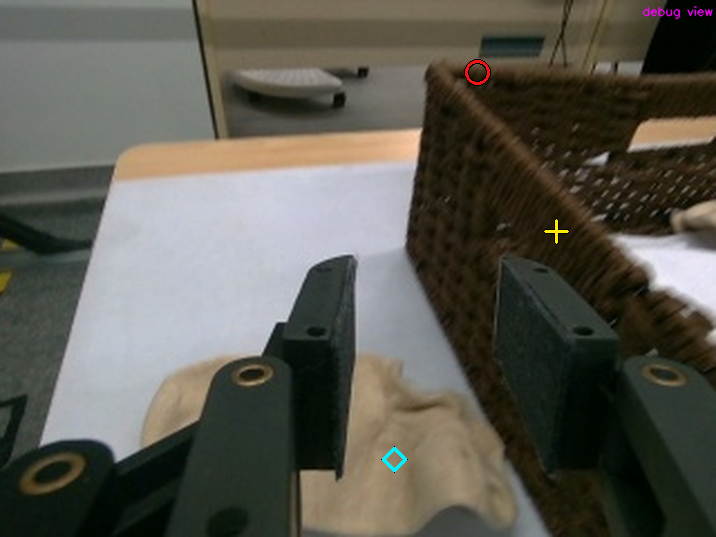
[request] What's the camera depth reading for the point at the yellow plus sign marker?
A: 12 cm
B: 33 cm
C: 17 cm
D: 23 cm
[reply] C
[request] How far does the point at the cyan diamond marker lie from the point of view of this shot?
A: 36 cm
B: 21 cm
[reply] B
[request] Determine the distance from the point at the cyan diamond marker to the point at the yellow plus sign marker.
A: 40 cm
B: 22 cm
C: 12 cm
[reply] C
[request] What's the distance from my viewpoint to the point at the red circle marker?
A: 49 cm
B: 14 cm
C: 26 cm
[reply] C
